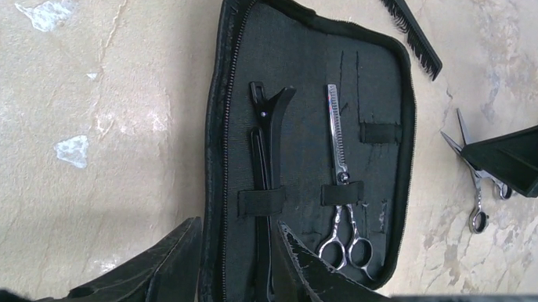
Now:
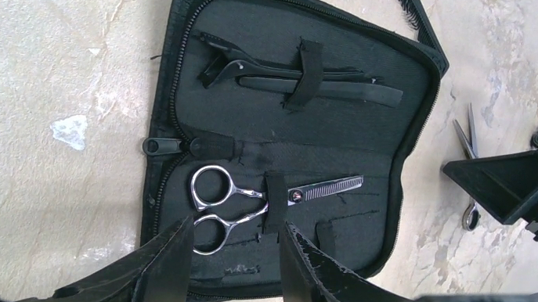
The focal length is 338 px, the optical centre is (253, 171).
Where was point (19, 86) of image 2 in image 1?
[24, 112]
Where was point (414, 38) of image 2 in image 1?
[403, 41]
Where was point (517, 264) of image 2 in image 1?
[534, 261]
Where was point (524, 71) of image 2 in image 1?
[523, 65]
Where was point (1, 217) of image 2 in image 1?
[12, 235]
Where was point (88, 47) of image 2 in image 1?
[86, 72]
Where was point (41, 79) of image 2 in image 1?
[44, 104]
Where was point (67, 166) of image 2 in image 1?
[71, 183]
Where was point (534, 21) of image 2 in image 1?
[529, 15]
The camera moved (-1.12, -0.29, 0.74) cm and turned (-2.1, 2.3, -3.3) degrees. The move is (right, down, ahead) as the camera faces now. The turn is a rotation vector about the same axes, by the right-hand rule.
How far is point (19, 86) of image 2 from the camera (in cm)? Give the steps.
Same point in image 1: (24, 112)
Lens distortion: small
Corrected for the turn = (24, 112) rotated by (2.1, -2.3, 3.3) degrees = (6, 83)
Parallax in x = 6 - 19 = -13 px
Pixels from centre = 6 - 253 = -247 px
Depth = (focal length · move right - pixels from centre · move ahead) / parallax = (338 · (-1.12) - (-247) · 0.74) / (-13) = (-378.56 - (-182.78)) / (-13) = -195.78 / (-13) = 15.1 cm
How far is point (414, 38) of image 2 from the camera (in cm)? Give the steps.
Same point in image 1: (403, 41)
Lens distortion: small
Corrected for the turn = (403, 41) rotated by (2.1, -2.3, 3.3) degrees = (397, 37)
Parallax in x = 397 - 414 = -17 px
Pixels from centre = 397 - 253 = 144 px
Depth = (focal length · move right - pixels from centre · move ahead) / parallax = (338 · (-1.12) - 144 · 0.74) / (-17) = (-378.56 - 106.56) / (-17) = -485.12 / (-17) = 28.5 cm
